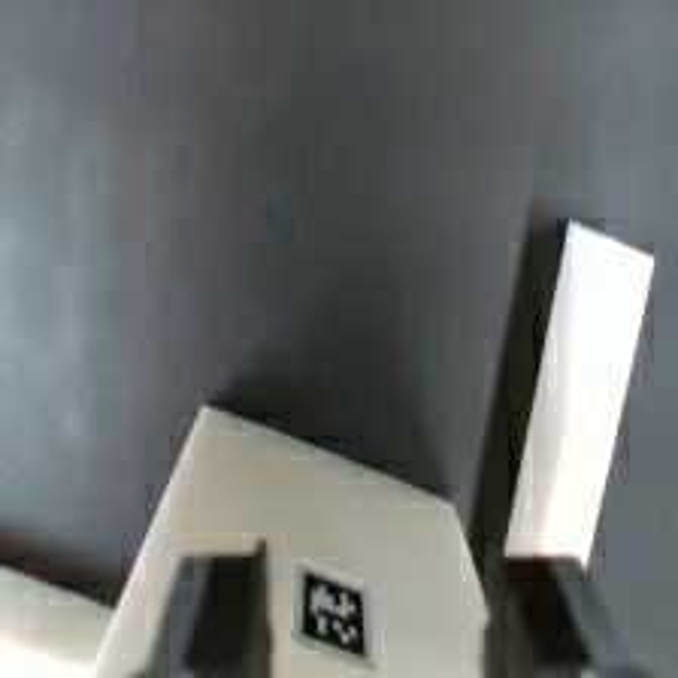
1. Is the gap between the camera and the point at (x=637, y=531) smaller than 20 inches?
yes
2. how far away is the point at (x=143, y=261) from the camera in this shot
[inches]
8.2 inches
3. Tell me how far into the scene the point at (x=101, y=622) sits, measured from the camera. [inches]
8.7 inches
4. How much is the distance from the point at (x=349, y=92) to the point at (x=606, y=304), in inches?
4.4 inches
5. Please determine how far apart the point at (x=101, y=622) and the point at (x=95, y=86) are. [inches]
5.3 inches
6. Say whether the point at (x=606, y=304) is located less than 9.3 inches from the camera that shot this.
yes
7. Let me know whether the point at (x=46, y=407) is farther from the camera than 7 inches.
yes
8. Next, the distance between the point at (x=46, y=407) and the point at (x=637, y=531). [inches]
11.0 inches
